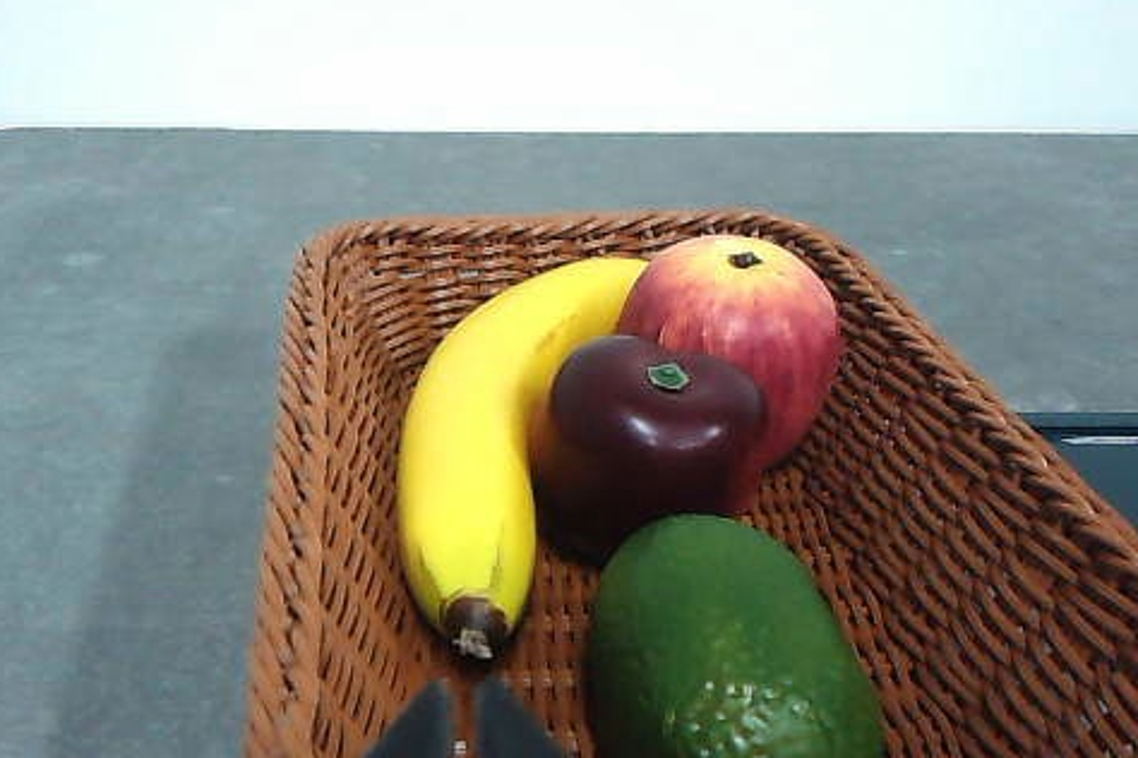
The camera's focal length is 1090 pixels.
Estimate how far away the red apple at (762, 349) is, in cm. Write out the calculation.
True size ≈ 6.9 cm
Opposite edges: (667, 248), (820, 411)
Size in the image = √((820 - 667)² + (411 - 248)²) = 224 px
Depth = focal length · true size / size in the image = 1090 · 6.9 / 224 = 33.6 cm
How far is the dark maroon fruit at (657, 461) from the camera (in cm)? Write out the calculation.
True size ≈ 6.0 cm
Opposite edges: (534, 427), (754, 488)
Size in the image = √((754 - 534)² + (488 - 427)²) = 228 px
Depth = focal length · true size / size in the image = 1090 · 6.0 / 228 = 28.7 cm
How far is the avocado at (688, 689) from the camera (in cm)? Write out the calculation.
True size ≈ 5.7 cm
Opposite edges: (590, 699), (865, 672)
Size in the image = √((865 - 590)² + (699 - 672)²) = 276 px
Depth = focal length · true size / size in the image = 1090 · 5.7 / 276 = 22.5 cm
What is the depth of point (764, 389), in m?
0.317
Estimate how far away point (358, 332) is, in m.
0.369
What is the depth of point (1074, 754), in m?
0.233
